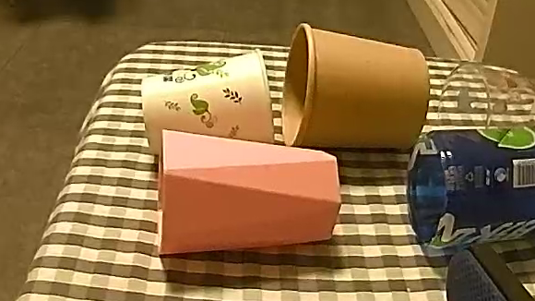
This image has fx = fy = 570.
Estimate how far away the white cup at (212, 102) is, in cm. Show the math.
Physical size ≈ 8.2 cm
Endpoints: (142, 110), (271, 96)
Apparent size = √((271 − 142)² + (110 − 96)²) = 130 px
Depth = focal length × physical size ÷ apparent size = 570 × 8.2 ÷ 130 = 36.0 cm
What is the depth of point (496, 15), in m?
1.211
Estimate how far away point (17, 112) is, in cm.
135.1
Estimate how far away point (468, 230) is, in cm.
28.8
